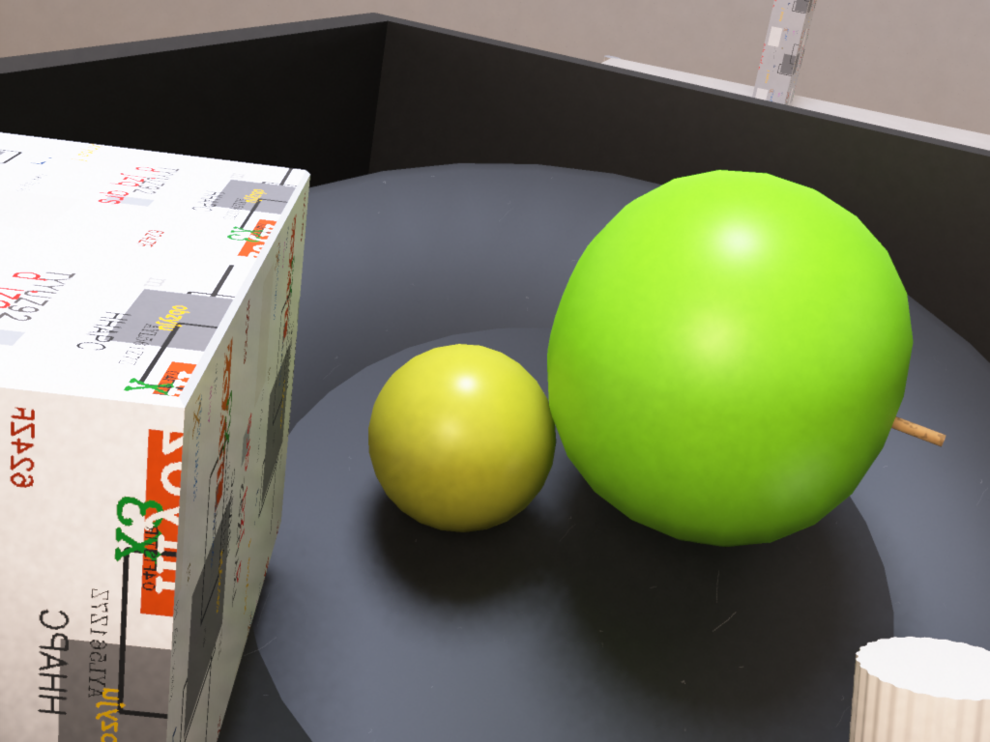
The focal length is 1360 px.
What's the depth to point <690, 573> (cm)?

29.6

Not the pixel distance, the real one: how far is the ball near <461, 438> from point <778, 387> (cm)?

6.4

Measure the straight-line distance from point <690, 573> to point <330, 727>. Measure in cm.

8.6

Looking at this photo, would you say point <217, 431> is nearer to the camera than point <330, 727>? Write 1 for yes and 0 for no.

1

